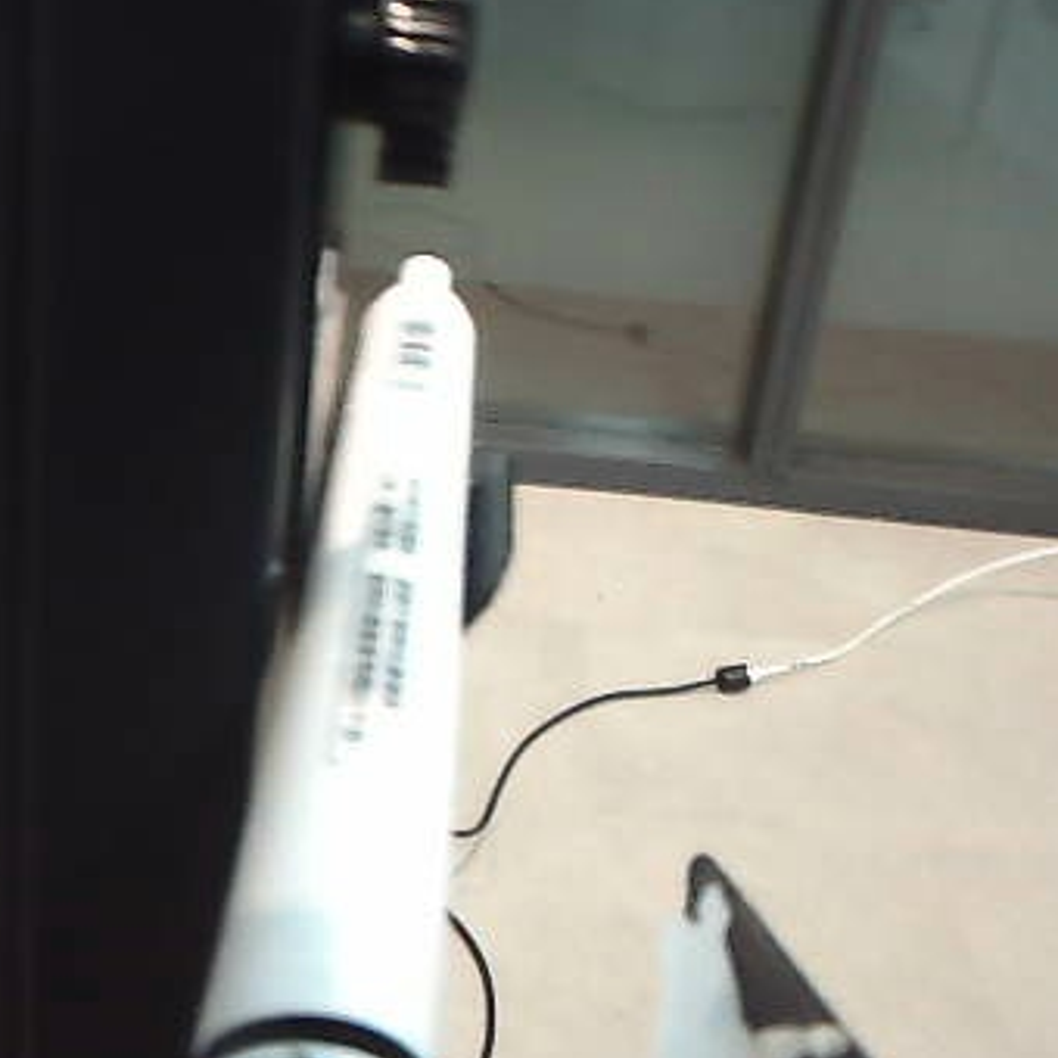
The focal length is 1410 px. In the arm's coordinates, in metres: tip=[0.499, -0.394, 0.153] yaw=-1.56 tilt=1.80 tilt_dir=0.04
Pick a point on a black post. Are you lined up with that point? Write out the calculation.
Black post: pixel (110, 300)
Going straight down, the gripper lands at: (333, 876)
Offset right in the picture ≈ -0.023 m
Offset up in the picture ≈ 0.024 m
Picture right, in the arm's axes = (cos(yaw), sin(yaw)) = (cos(-1.56), sin(-1.56)) = (0.011, -1.000)
Picture up, in the arm's axes = (-sin(yaw), cos(yaw)) = (1.000, 0.011)
Move = offset right × picture right + offset up × picture up = -0.023 × (0.011, -1.000) + 0.024 × (1.000, 0.011) = (0.024, 0.023) m
Target = tip + move = (0.499, -0.394) + (0.024, 0.023) = (0.523, -0.371) m
Distance to move = √(0.024² + 0.023²) = 0.033 m
Lined up (within 0.02 m)? 0.033 ≥ 0.02, so no
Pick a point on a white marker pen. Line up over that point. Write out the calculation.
White marker pen: pixel (359, 658)
Going straight down, the gripper lands at: (333, 876)
Offset right in the picture ≈ -0.001 m
Offset up in the picture ≈ 0.018 m
Picture right, in the arm's axes = (cos(yaw), sin(yaw)) = (cos(-1.56), sin(-1.56)) = (0.011, -1.000)
Picture up, in the arm's axes = (-sin(yaw), cos(yaw)) = (1.000, 0.011)
Move = offset right × picture right + offset up × picture up = -0.001 × (0.011, -1.000) + 0.018 × (1.000, 0.011) = (0.018, 0.001) m
Target = tip + move = (0.499, -0.394) + (0.018, 0.001) = (0.517, -0.393) m
Distance to move = √(0.018² + 0.001²) = 0.018 m
Lined up before moving (within 0.02 m)? 0.018 < 0.02, so yes
